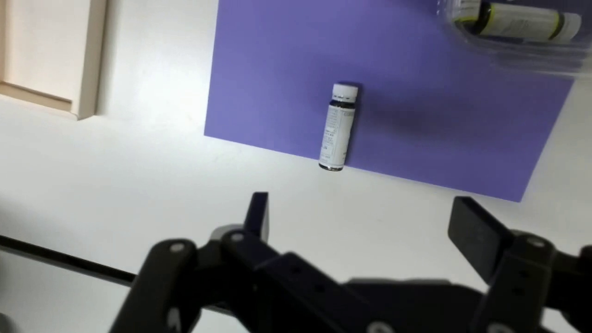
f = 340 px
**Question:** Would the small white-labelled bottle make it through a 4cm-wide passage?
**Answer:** yes

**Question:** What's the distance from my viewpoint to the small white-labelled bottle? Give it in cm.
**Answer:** 31.2cm

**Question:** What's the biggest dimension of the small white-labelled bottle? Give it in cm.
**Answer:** 8.1cm

